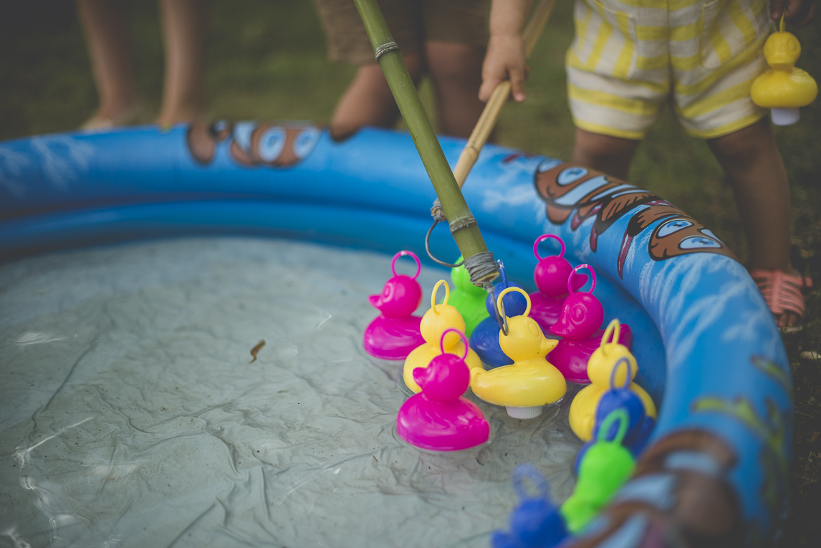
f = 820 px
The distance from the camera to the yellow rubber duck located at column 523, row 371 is 36.9 inches.
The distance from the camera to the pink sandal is 43.7 inches.
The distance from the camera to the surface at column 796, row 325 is 42.8 inches.
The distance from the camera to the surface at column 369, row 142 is 53.1 inches.
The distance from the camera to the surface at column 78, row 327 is 47.5 inches.
